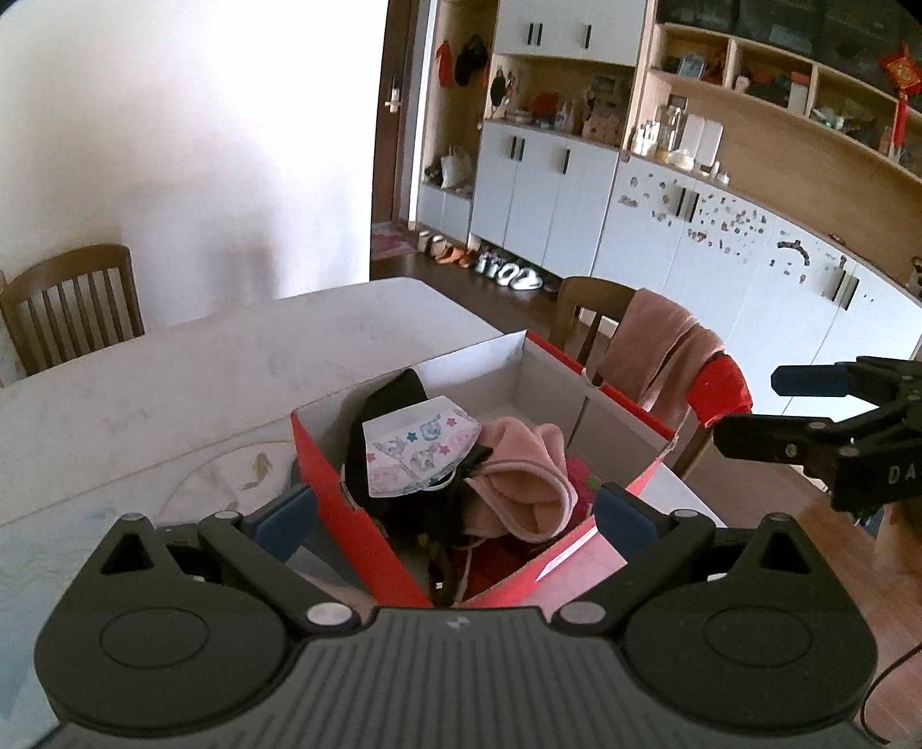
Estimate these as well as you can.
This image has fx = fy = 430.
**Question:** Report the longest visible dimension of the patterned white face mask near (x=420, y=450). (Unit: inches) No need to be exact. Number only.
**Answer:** 4

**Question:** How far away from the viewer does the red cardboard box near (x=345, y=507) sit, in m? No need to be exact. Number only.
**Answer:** 0.29

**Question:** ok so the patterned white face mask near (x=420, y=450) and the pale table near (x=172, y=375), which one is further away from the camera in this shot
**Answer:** pale table

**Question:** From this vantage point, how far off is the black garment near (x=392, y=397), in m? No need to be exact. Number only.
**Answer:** 0.38

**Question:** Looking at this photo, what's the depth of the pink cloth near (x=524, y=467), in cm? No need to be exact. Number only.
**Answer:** 28

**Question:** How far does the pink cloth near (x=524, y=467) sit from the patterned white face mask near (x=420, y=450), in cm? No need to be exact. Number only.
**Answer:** 11

